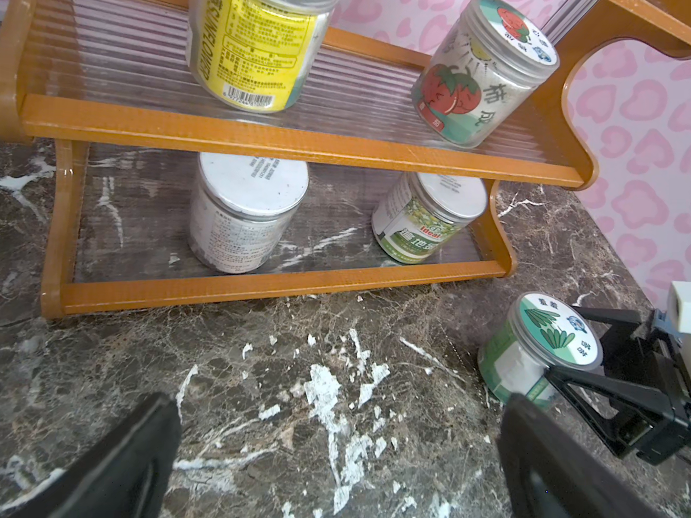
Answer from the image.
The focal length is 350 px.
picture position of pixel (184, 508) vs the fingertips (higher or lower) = Lower.
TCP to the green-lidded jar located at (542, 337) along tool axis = 18.7 centimetres.
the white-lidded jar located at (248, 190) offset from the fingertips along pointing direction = 16.7 centimetres.
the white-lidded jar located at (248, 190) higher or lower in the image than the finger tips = Higher.
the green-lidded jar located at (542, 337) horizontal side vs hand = Right.
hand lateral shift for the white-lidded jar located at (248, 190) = Left: 6.3 centimetres.
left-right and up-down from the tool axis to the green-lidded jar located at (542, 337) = Right: 19.7 centimetres, then down: 16.6 centimetres.
